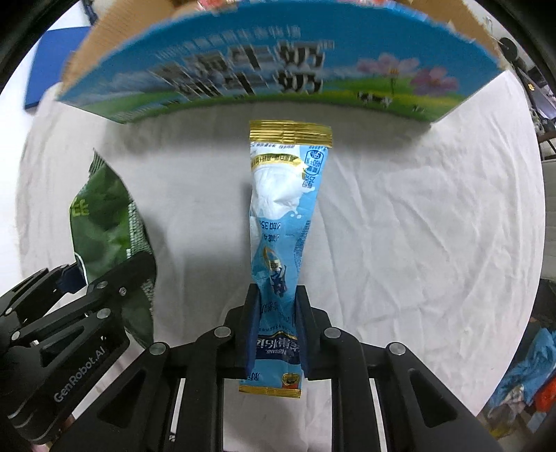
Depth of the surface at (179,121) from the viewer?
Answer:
19.6 centimetres
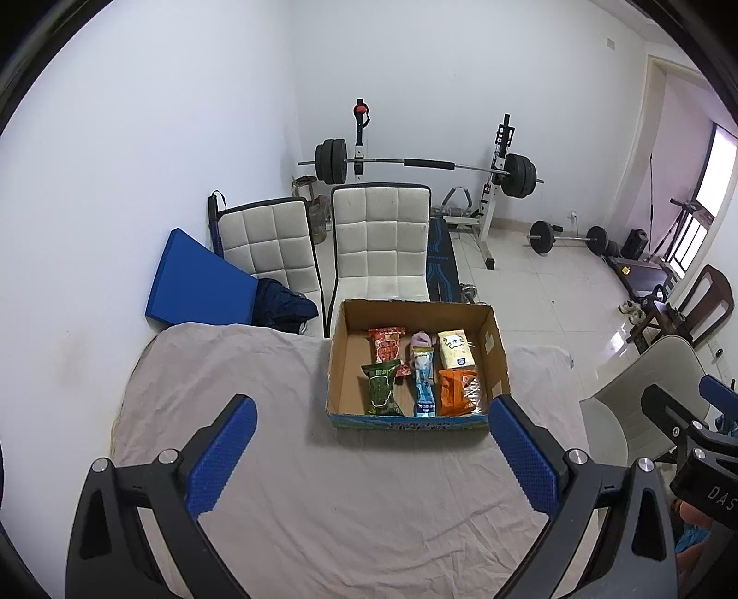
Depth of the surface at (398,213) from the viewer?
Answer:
121.4 centimetres
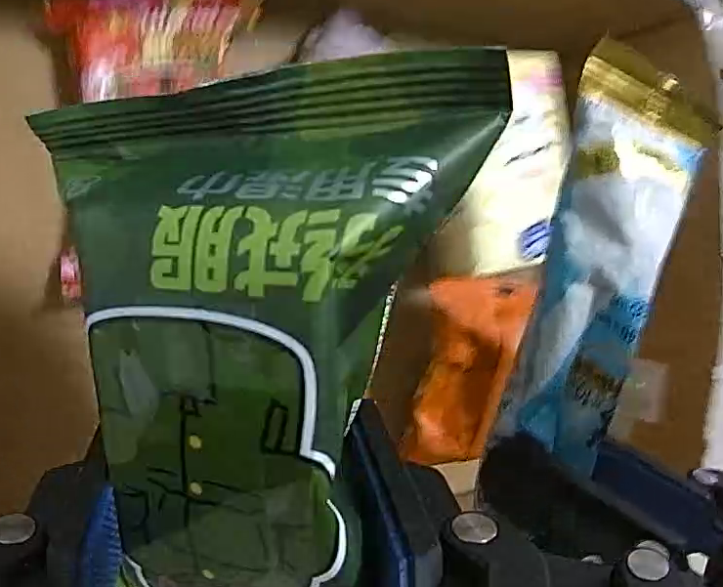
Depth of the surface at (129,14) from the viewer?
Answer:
18.6 centimetres
